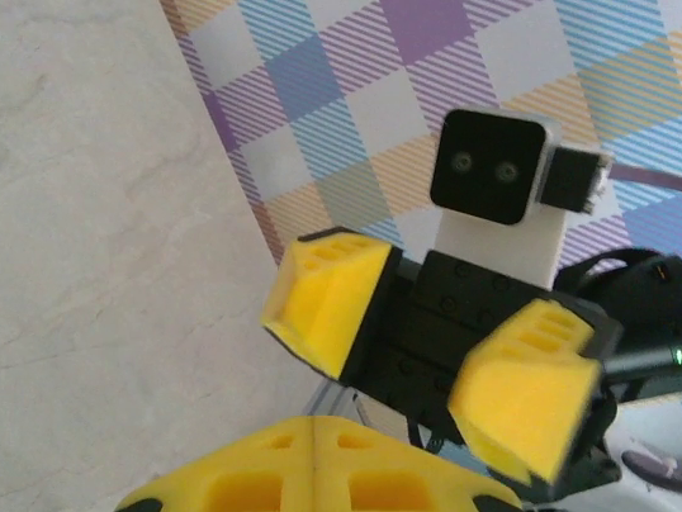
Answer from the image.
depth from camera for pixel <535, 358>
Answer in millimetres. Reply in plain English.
From where the picture was taken, pixel <535, 358> is about 129 millimetres away.
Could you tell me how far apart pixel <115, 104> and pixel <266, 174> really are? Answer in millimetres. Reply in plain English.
The straight-line distance between pixel <115, 104> and pixel <266, 174> is 262 millimetres.
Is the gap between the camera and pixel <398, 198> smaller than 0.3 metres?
no
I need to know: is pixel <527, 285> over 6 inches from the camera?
yes
